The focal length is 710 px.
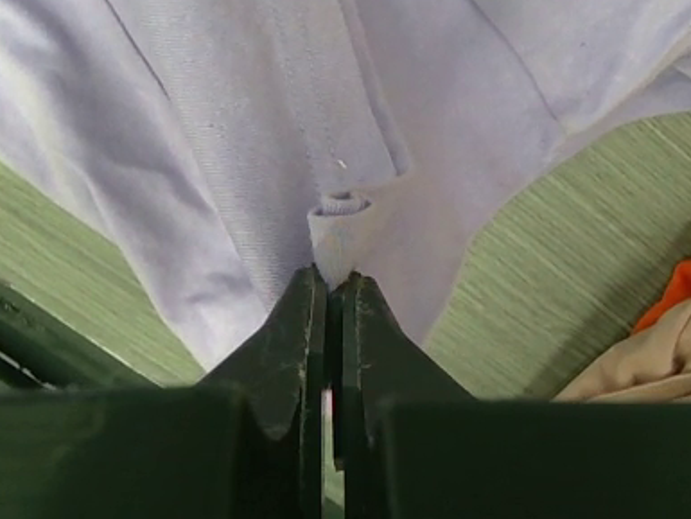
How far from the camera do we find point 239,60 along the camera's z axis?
17.7 cm

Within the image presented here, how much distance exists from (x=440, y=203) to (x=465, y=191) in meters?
0.011

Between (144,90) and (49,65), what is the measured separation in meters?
0.036

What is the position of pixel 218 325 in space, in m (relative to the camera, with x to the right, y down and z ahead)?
(-0.054, 0.028, 0.302)

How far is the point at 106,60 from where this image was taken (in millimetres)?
260

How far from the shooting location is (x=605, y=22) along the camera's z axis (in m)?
0.227

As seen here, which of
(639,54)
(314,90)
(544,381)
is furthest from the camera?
(544,381)

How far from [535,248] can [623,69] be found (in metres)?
0.087

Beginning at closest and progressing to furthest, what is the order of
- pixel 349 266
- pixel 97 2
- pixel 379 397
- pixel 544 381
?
pixel 379 397, pixel 349 266, pixel 97 2, pixel 544 381

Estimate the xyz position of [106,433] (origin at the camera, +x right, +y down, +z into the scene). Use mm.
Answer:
(-11, 8, 34)

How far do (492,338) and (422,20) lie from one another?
0.462 ft

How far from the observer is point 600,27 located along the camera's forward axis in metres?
0.228

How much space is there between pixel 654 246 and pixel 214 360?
0.620 ft

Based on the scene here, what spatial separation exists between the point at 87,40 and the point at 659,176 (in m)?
0.228

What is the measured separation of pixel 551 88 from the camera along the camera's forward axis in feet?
0.779

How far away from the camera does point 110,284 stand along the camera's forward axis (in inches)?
11.93

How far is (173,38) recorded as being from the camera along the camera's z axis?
0.597ft

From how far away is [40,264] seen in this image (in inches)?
11.83

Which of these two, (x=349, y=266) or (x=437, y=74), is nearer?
(x=349, y=266)

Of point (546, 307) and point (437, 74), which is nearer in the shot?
point (437, 74)

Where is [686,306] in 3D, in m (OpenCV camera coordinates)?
(0.130, 0.018, 0.268)

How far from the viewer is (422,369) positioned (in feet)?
0.300

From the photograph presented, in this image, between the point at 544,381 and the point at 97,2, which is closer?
the point at 97,2
